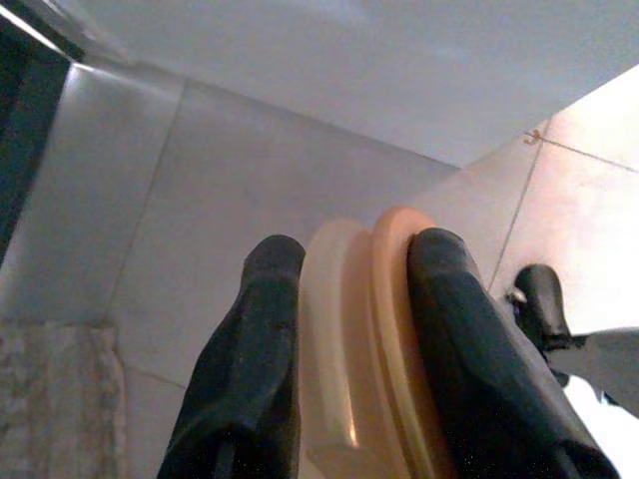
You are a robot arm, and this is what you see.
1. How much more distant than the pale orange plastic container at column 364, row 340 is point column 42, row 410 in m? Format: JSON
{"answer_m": 0.484}
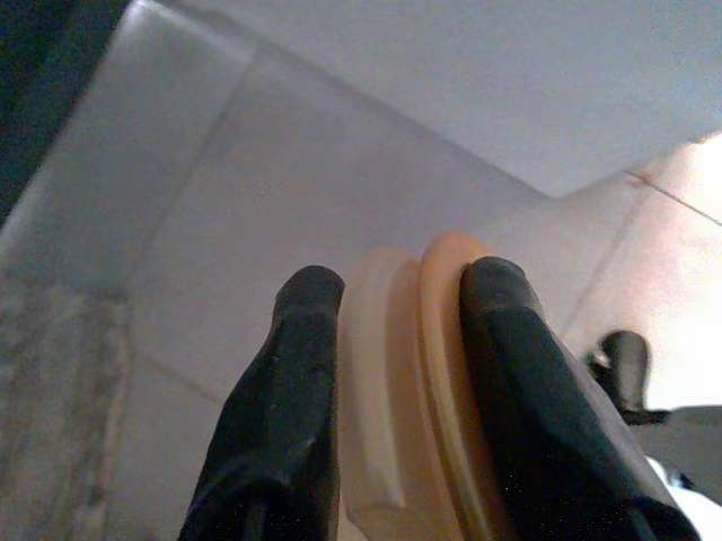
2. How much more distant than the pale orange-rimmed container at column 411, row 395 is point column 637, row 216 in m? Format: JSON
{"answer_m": 0.548}
